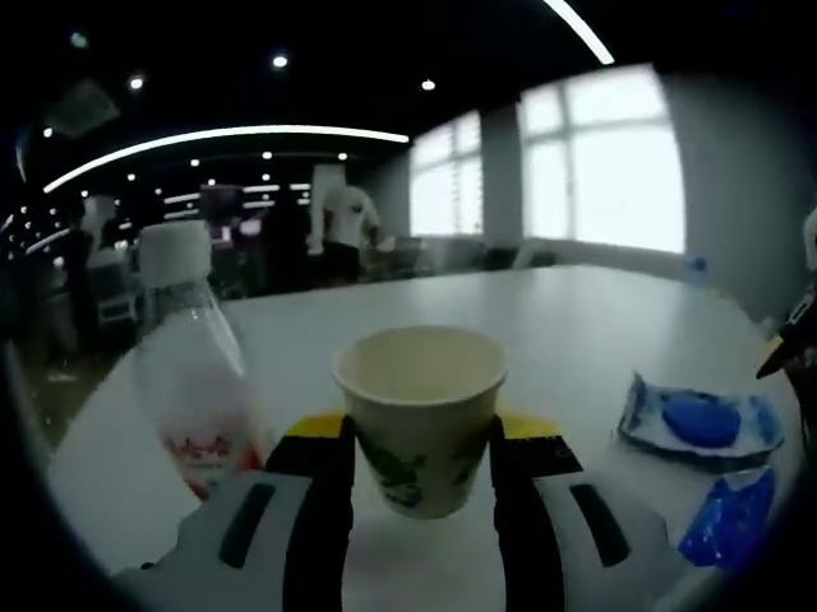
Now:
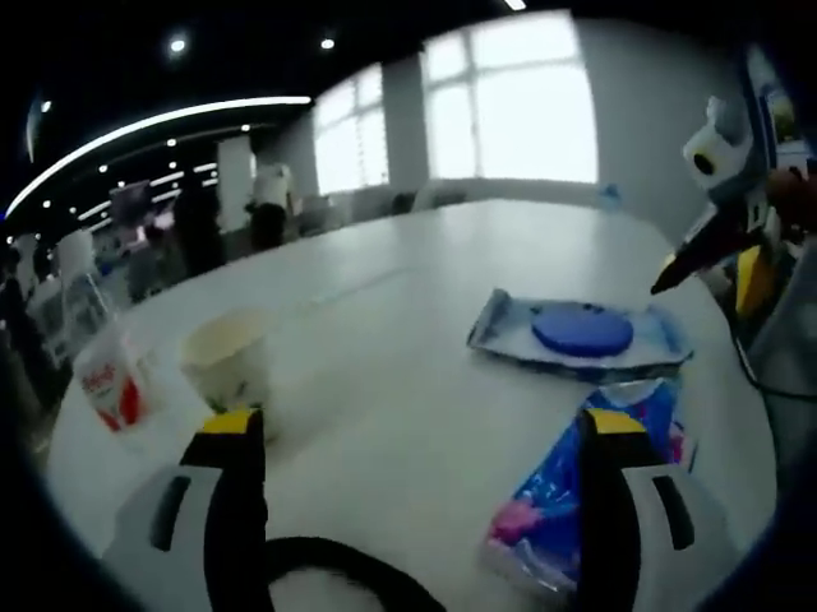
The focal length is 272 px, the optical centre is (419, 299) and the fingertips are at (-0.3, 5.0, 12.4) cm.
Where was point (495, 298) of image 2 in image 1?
[636, 384]
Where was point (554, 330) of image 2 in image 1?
[686, 421]
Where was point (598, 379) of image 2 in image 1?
[717, 466]
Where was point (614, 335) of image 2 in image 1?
[728, 426]
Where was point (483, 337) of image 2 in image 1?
[631, 424]
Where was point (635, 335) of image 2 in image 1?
[741, 425]
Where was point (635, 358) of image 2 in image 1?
[743, 448]
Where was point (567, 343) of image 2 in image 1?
[695, 433]
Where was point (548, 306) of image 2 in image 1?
[673, 394]
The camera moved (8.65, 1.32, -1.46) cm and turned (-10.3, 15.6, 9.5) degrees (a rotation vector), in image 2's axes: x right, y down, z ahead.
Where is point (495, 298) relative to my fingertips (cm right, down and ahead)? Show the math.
Match in image 1: (636, 384)
Lens distortion: too large to triangulate
Depth ≈ 27.8 cm
Right of the camera ≈ 8.1 cm
Down from the camera ≈ 0.0 cm
Offset = (right, down, depth) - fingertips = (8.1, 0.0, 27.8) - (-0.3, 5.0, 12.4) = (8.4, -5.0, 15.4) cm
Between the fingers? no
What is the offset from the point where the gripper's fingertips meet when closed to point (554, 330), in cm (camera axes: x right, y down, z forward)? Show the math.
Match in image 1: (686, 421)
Lens distortion: too large to triangulate
Depth ≈ 23.2 cm
Right of the camera ≈ 12.8 cm
Down from the camera ≈ 3.0 cm
Offset = (right, down, depth) - fingertips = (12.8, 3.0, 23.2) - (-0.3, 5.0, 12.4) = (13.1, -2.0, 10.8) cm
Between the fingers? no
